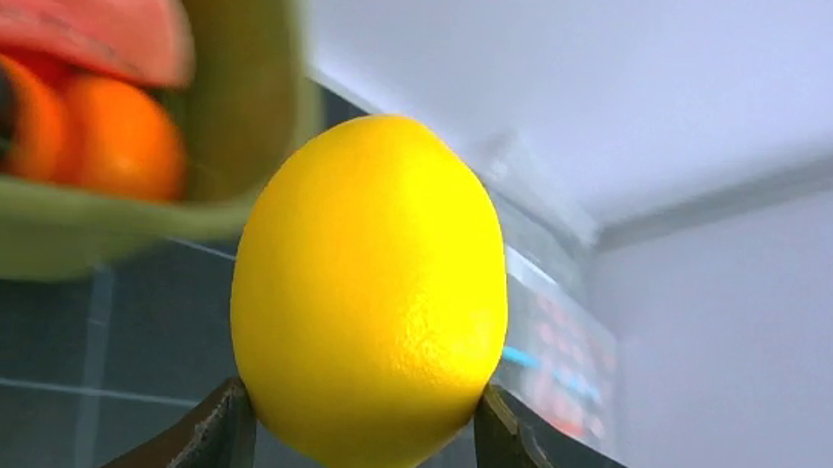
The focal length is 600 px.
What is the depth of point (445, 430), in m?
0.14
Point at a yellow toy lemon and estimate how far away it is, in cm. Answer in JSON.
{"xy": [368, 299], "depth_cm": 12.1}
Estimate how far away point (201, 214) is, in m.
0.22
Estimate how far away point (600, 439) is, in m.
0.80
